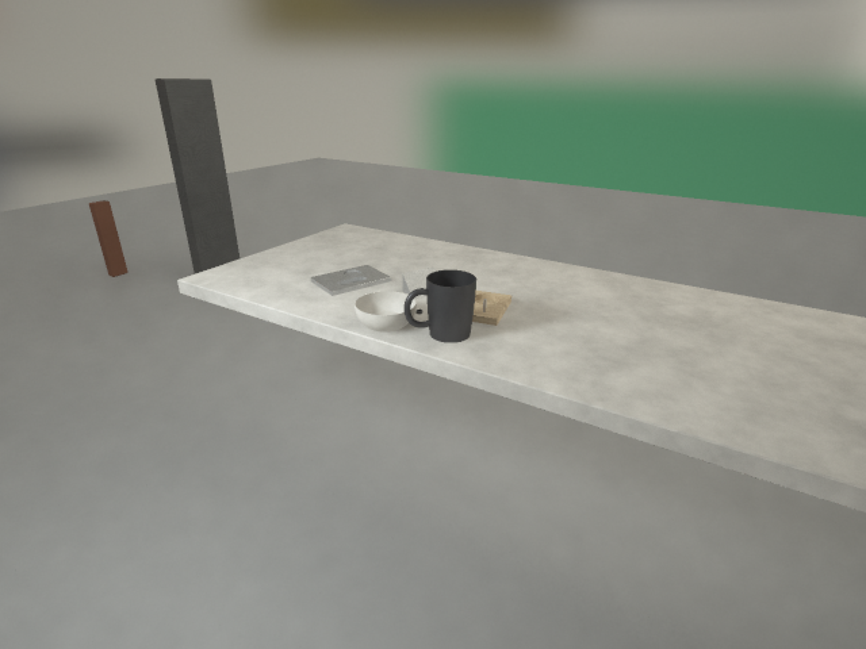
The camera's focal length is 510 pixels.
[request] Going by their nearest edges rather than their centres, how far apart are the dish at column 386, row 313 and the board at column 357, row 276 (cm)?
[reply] 10.7
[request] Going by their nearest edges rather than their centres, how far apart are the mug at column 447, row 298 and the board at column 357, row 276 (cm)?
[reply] 21.1
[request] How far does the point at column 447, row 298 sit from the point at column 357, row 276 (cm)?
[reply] 31.7
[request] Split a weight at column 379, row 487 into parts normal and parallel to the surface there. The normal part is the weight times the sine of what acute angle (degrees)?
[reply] 90
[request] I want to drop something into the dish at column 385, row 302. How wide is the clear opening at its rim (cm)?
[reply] 9.5
